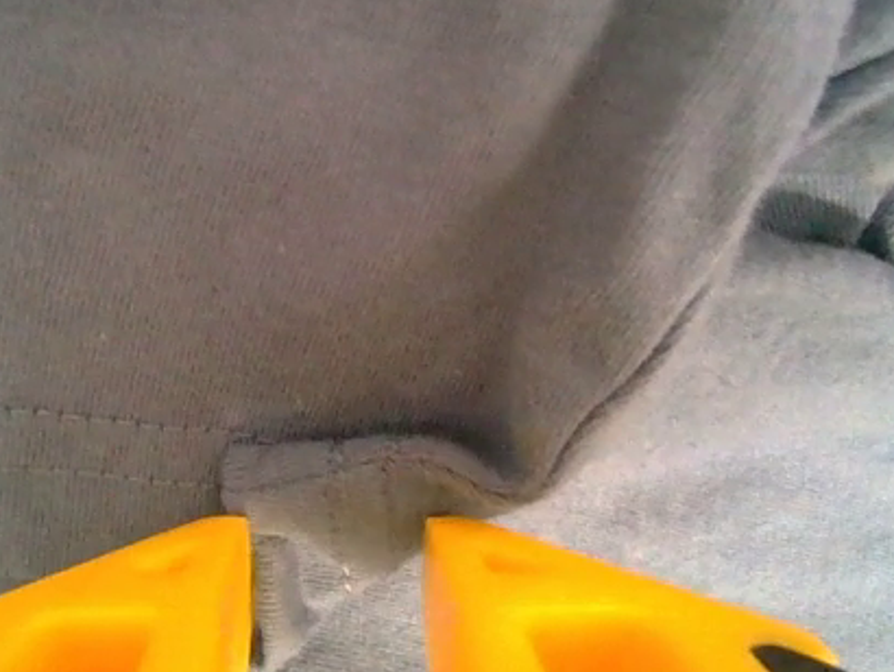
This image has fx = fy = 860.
| claw tip to the shirt seen at (x=343, y=500) distance (centimetres) | 0.9 |
